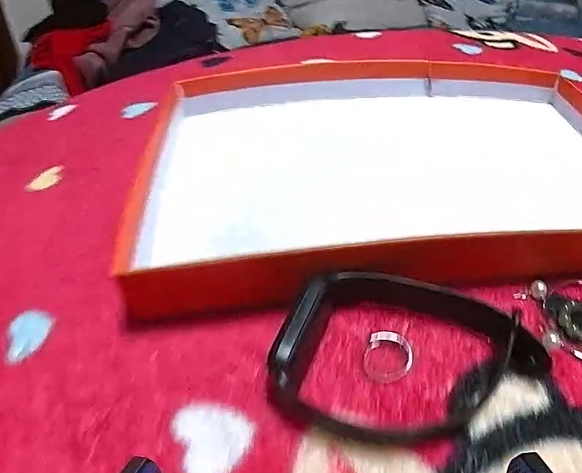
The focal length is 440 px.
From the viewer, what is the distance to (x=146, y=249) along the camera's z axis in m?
0.21

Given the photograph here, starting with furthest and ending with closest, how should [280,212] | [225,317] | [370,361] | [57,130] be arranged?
[57,130]
[280,212]
[225,317]
[370,361]

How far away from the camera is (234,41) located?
1.46 metres

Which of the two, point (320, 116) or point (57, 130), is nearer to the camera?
point (320, 116)

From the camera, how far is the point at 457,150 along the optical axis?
26.2 centimetres

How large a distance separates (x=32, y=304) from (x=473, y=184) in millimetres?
251

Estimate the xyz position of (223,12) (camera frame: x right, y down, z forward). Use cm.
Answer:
(-26.3, -85.2, 150.2)

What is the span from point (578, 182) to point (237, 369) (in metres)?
0.23

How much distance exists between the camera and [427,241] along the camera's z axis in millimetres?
162

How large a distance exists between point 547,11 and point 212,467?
96.00 inches

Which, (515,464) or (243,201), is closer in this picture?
(515,464)

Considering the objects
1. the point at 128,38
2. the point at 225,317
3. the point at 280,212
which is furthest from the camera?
the point at 128,38

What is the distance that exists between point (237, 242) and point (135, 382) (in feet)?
0.27

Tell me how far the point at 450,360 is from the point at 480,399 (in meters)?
0.02

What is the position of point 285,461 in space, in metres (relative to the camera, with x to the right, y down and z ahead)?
(-0.003, 0.074, 0.134)

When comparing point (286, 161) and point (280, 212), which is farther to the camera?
point (286, 161)

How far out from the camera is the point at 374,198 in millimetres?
229

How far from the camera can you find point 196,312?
0.18 metres

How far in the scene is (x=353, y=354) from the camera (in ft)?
0.53

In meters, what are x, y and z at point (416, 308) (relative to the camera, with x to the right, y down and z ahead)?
(0.050, 0.028, 0.172)

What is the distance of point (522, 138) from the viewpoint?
0.895 ft

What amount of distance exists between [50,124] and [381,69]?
321mm

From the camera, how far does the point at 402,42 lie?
17.04 inches
